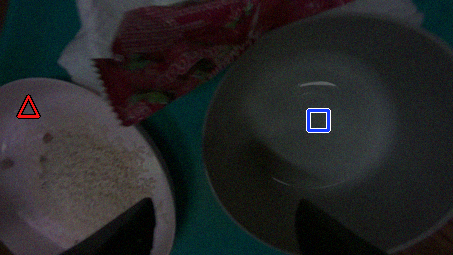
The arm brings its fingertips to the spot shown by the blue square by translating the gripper 5.9 cm to the right, 1.5 cm up and 6.1 cm forward.
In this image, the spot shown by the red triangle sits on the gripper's left.
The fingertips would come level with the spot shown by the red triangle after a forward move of 9.7 cm.
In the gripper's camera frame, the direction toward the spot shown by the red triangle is up.
